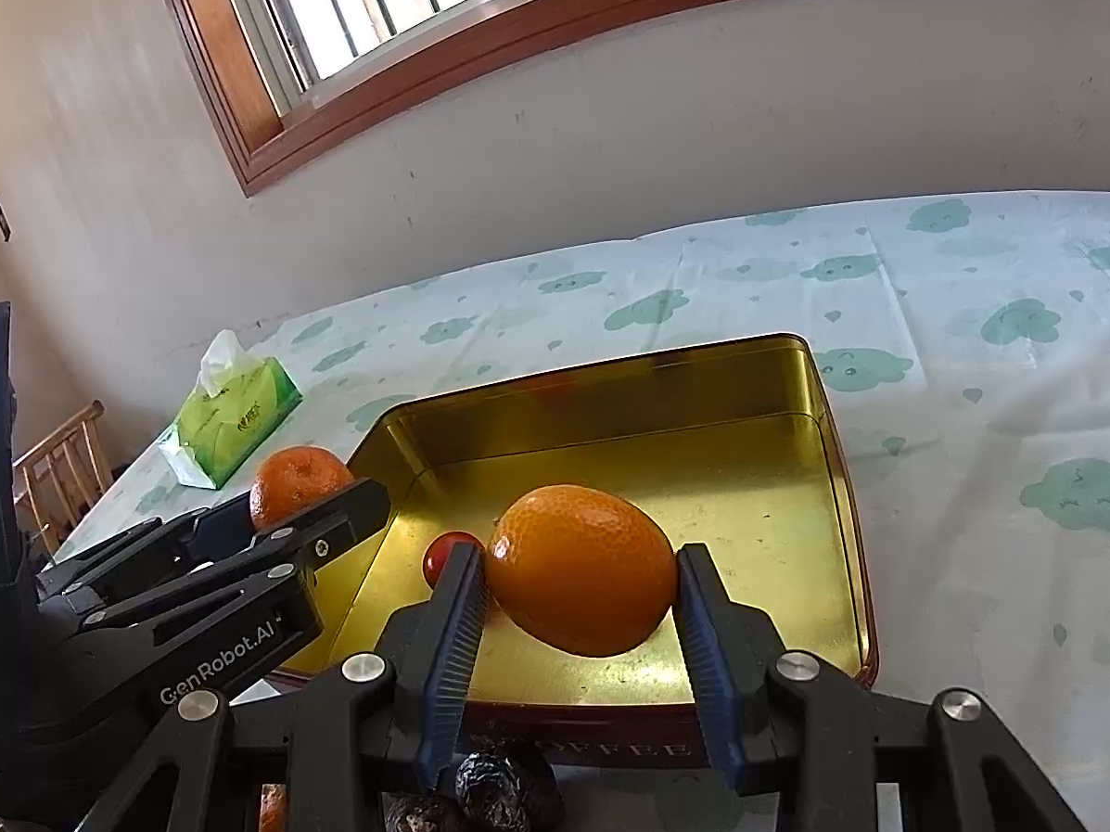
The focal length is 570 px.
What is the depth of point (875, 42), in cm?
44.5
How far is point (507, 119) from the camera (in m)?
0.647
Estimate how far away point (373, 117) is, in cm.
69.0
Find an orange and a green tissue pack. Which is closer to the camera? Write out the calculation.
Orange: at (579, 568), depth ≈ 10.5 cm
Green tissue pack: at (244, 396), depth ≈ 46.7 cm
Compare the depths: 10.5 < 46.7
Answer: orange
